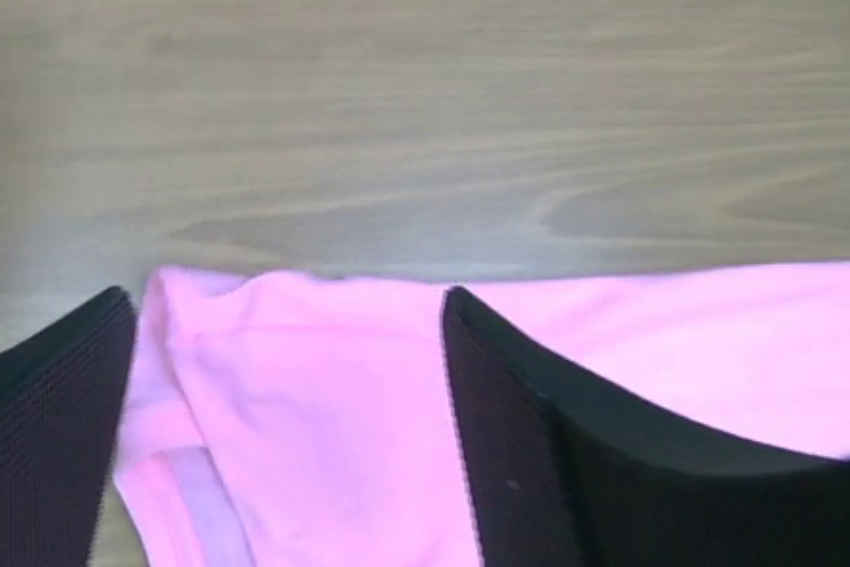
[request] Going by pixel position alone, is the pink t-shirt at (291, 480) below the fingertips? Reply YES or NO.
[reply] YES
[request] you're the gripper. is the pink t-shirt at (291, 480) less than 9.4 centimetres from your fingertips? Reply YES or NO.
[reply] NO
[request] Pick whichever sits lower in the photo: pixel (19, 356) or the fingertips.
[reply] pixel (19, 356)
